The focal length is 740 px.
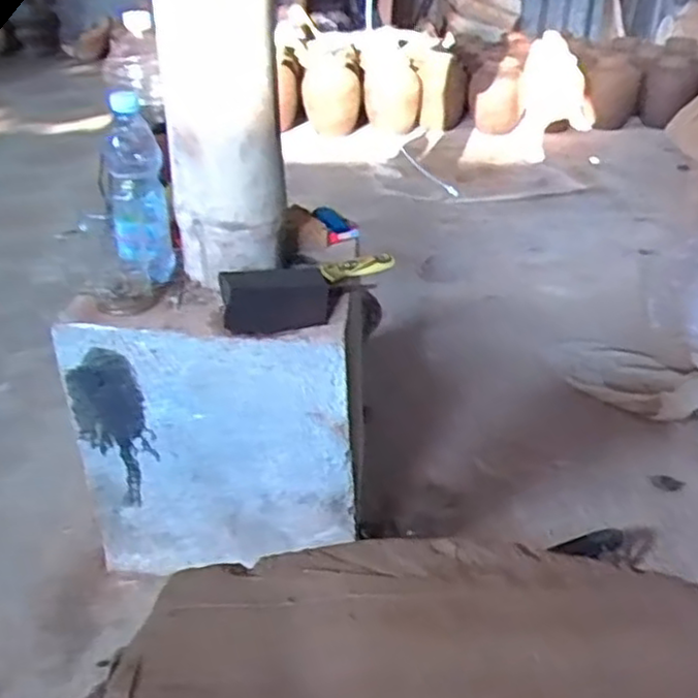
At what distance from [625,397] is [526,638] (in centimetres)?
118.0

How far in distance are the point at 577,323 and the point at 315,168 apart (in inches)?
48.83

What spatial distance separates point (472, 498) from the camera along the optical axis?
1260mm

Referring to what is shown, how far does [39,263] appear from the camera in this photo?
67.18 inches

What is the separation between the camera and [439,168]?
2602 millimetres

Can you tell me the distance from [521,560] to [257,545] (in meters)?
0.622

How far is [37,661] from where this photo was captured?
95.2 cm

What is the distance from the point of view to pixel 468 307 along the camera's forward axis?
1.797 meters

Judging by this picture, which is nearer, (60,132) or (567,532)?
(567,532)

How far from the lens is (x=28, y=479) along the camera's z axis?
4.026ft

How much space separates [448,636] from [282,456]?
54.5cm

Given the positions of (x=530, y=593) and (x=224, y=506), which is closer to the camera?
(x=530, y=593)

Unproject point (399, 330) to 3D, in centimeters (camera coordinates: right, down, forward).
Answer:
(11.2, -4.0, 166.2)

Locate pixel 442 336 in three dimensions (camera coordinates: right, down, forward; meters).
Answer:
(0.210, -0.029, 1.677)

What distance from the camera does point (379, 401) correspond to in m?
1.466

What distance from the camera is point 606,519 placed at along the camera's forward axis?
3.962 ft

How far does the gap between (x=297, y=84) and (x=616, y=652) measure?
2513 millimetres

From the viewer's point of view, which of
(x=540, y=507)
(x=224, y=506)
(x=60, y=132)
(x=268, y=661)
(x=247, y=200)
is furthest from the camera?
(x=60, y=132)

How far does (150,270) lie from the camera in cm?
92.7

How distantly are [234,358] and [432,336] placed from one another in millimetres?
855

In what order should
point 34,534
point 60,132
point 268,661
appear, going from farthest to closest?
point 60,132, point 34,534, point 268,661

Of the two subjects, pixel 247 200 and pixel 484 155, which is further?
pixel 484 155

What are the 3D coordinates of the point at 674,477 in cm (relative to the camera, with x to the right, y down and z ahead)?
(56.6, 22.3, 129.3)
